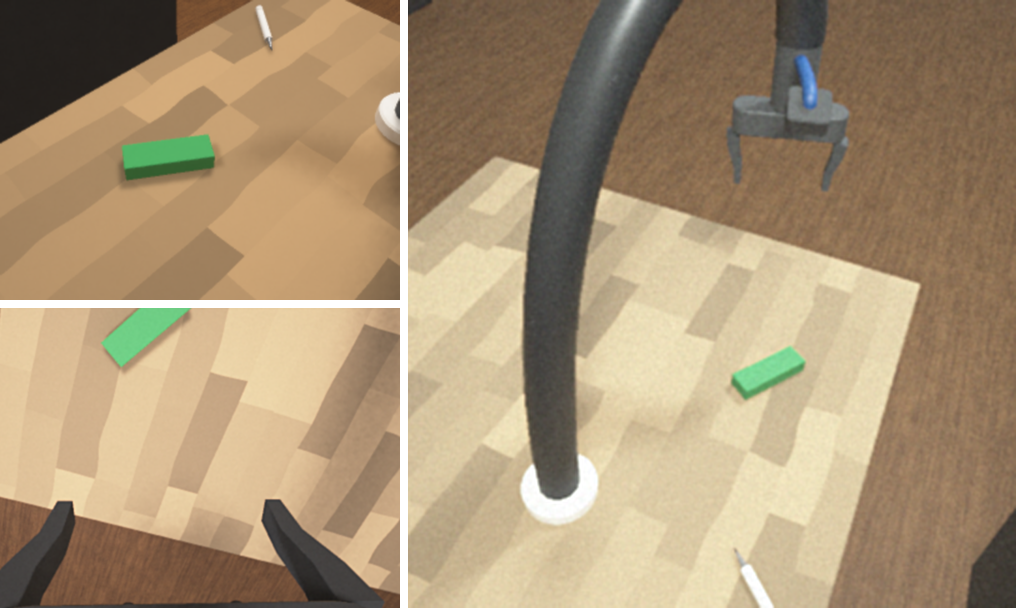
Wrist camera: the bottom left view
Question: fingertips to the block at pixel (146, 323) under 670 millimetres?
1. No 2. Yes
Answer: 2

